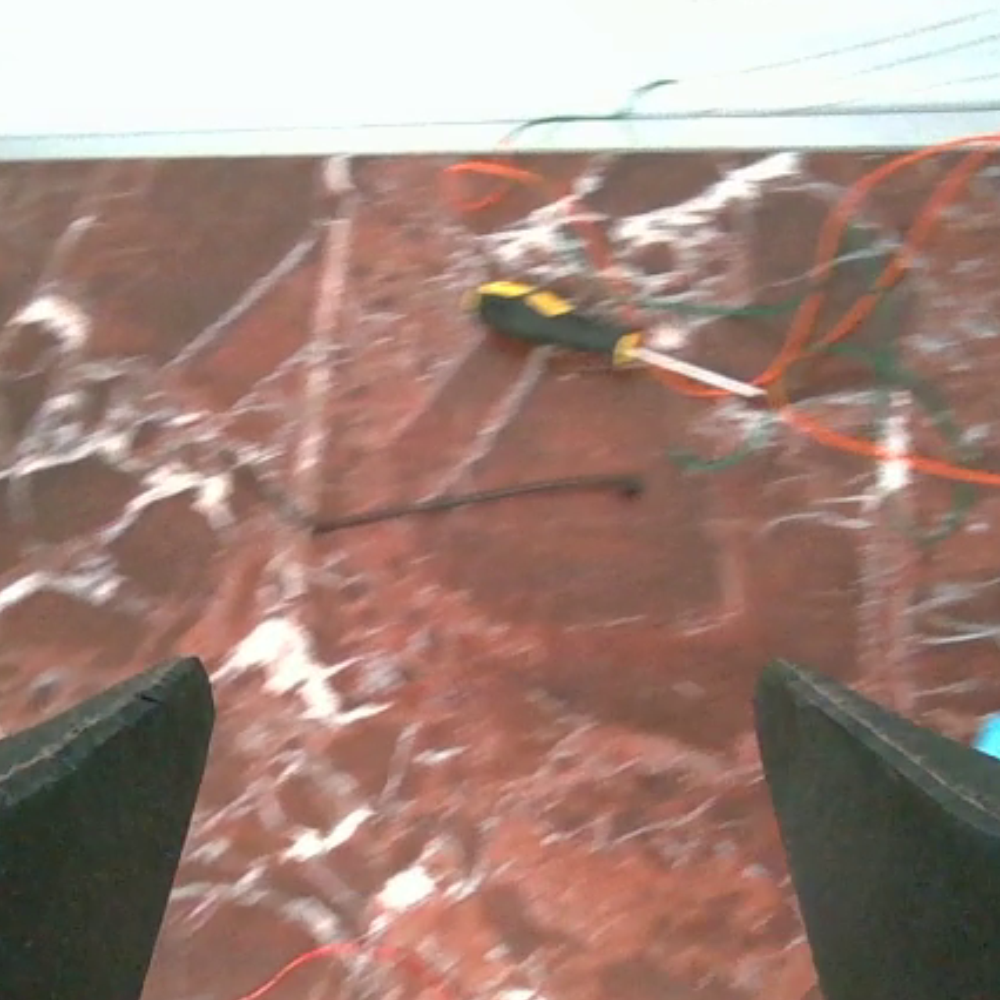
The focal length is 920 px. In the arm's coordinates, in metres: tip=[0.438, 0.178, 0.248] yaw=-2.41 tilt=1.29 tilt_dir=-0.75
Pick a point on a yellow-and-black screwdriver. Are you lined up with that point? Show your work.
Yellow-and-black screwdriver: at (550, 322)
Where the gripper would land if lowered straight down: (658, 836)
Offset right in the picture ≈ -0.031 m
Offset up in the picture ≈ 0.229 m
Picture right, in the arm's axes = (cos(yaw), sin(yaw)) = (cos(-2.41), sin(-2.41)) = (-0.744, -0.668)
Picture up, in the arm's axes = (-sin(yaw), cos(yaw)) = (0.668, -0.744)
Move = offset right × picture right + offset up × picture up = -0.031 × (-0.744, -0.668) + 0.229 × (0.668, -0.744) = (0.176, -0.150) m
Target = tip + move = (0.438, 0.178) + (0.176, -0.150) = (0.614, 0.028) m
Length of the move = √(0.176² + (-0.150)²) = 0.231 m
Lined up (within 0.02 m)? 0.231 ≥ 0.02, so no
